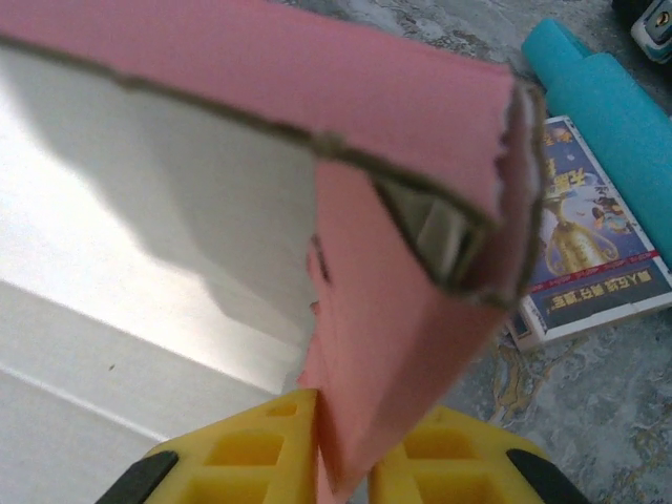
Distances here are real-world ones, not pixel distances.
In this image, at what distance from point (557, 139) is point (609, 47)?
0.099 metres

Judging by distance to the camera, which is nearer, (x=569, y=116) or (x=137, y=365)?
(x=137, y=365)

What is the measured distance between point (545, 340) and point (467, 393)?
3.3 cm

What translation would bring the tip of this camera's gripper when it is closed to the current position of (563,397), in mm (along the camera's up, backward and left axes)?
(-18, -55, -82)

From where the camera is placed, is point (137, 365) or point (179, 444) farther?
point (137, 365)

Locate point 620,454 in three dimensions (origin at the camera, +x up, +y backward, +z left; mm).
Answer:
(-70, -142, -99)

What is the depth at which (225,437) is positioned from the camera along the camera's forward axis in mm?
71

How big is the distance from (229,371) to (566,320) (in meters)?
0.120

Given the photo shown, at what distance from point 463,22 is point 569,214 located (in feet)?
0.442

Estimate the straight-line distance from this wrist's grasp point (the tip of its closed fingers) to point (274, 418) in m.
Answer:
0.022

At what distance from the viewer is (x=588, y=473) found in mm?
139

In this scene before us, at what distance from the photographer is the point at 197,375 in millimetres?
147

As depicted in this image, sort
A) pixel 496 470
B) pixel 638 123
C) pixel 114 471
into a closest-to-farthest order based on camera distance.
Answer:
pixel 496 470, pixel 114 471, pixel 638 123

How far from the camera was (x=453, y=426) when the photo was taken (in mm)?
71

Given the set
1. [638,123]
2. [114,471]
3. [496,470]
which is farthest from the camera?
[638,123]

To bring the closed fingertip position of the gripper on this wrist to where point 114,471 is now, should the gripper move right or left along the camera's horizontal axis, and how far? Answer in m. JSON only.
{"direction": "left", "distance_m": 0.074}

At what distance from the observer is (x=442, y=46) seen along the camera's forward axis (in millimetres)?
219

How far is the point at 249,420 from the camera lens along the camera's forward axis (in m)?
0.076

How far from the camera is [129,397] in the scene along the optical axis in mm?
143

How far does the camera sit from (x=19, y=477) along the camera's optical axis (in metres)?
0.132

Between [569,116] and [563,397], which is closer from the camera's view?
[563,397]

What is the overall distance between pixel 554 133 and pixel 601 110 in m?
0.020

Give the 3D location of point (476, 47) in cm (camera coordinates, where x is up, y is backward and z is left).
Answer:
(11.1, -22.0, -7.5)

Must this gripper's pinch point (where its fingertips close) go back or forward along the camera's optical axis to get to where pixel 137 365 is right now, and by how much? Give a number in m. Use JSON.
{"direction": "forward", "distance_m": 0.054}

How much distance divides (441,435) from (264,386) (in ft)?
0.293

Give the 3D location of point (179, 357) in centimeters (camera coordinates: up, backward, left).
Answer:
(-3.8, -14.9, 5.8)

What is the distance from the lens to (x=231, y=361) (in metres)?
0.145
